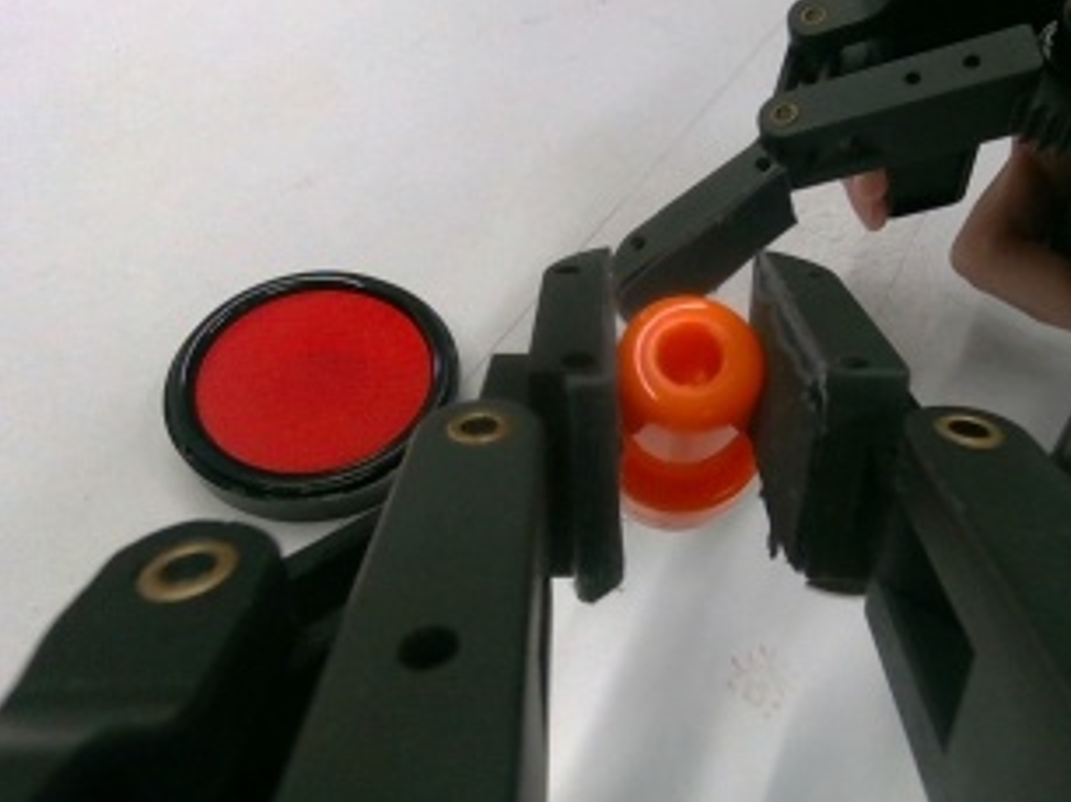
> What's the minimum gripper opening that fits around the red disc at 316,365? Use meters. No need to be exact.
Maybe 0.05 m.
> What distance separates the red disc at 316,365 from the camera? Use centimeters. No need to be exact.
Around 19 cm.
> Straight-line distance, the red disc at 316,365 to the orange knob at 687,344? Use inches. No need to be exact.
My estimate is 5 in.
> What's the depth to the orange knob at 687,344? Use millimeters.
Estimated at 106 mm.
